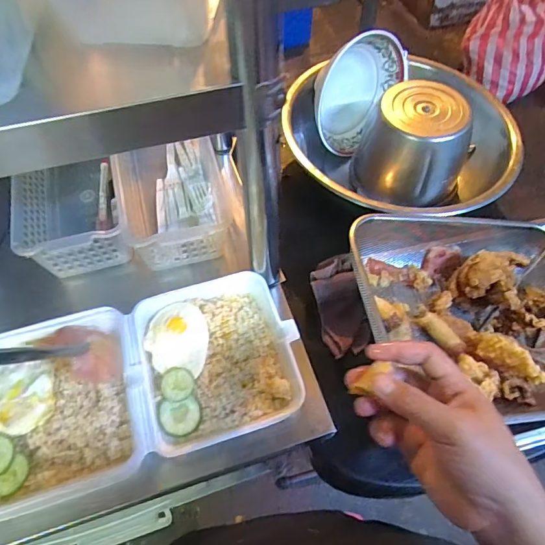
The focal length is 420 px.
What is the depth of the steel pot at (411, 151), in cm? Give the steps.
Endpoints: (411, 80), (411, 207)
True size: about 20.8 cm
Size in the image = 207 - 80 = 127 px
Depth = focal length * true size / size in the image = 420 * 20.8 / 127 = 68.8 cm
